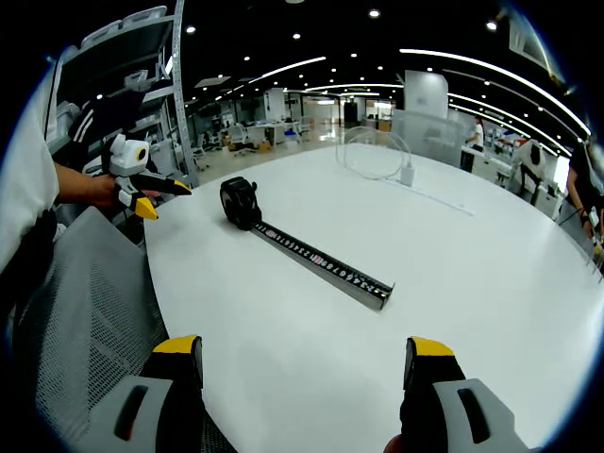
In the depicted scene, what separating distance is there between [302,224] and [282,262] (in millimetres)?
99

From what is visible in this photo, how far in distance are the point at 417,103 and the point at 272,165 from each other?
5593 mm

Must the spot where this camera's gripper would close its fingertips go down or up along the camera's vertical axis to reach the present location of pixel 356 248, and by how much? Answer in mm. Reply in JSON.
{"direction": "up", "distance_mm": 49}

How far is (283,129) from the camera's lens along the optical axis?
4.493 m

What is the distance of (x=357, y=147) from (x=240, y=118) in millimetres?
5601

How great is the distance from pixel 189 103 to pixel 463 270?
6.695 meters

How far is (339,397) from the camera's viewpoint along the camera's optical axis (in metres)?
0.127

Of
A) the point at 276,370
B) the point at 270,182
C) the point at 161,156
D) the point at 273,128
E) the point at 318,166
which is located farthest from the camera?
the point at 273,128

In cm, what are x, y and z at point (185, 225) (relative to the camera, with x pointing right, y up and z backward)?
(-26.6, 3.3, -38.8)

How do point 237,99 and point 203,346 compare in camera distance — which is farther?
point 237,99

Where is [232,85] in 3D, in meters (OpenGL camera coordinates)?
(-2.132, 4.563, -4.311)

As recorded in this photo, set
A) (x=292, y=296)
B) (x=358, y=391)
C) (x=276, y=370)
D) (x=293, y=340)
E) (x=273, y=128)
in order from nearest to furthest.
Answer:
1. (x=358, y=391)
2. (x=276, y=370)
3. (x=293, y=340)
4. (x=292, y=296)
5. (x=273, y=128)

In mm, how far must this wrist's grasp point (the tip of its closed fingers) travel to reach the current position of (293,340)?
65

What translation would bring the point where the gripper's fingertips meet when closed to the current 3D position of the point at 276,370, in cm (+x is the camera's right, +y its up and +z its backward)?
(-2.9, -5.6, -2.6)

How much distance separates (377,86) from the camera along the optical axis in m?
4.571

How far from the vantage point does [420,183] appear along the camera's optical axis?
48.8 centimetres

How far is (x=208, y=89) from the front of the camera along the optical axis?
162.41 inches

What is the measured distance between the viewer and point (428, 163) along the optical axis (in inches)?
26.76

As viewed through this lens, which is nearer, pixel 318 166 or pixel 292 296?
pixel 292 296

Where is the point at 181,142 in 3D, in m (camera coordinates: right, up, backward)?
(-0.668, 0.526, -0.842)

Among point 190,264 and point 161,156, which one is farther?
point 161,156

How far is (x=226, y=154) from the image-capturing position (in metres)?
4.443

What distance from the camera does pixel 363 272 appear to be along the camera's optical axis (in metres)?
0.244

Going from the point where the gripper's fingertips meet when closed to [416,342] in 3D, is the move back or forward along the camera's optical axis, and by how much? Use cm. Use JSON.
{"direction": "back", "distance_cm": 3.2}

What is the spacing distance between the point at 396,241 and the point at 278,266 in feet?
0.605

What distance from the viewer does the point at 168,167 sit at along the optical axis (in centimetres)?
104.6

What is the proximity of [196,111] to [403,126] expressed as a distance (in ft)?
19.368
